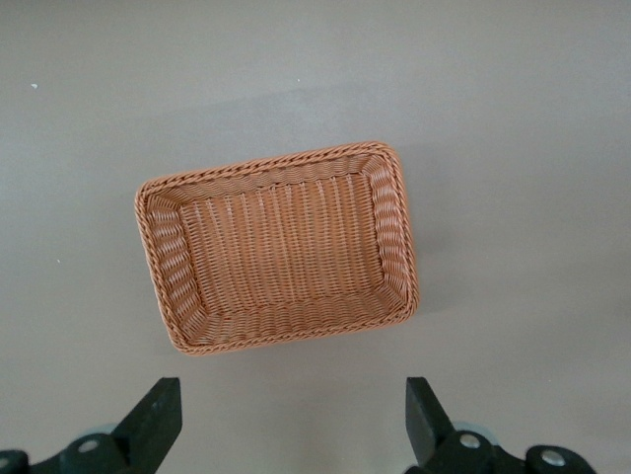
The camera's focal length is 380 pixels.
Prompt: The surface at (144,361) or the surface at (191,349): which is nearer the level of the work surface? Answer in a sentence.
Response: It's the surface at (144,361).

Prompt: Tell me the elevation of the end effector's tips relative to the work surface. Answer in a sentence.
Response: The drop is 40 centimetres.

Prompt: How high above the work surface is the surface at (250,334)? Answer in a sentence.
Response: Its height is 4 centimetres.

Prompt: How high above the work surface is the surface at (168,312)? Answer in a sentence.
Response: Its height is 6 centimetres.

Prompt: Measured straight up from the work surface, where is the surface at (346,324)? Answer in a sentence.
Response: Its height is 6 centimetres.

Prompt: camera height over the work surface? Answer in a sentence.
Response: The camera is at 55 centimetres.

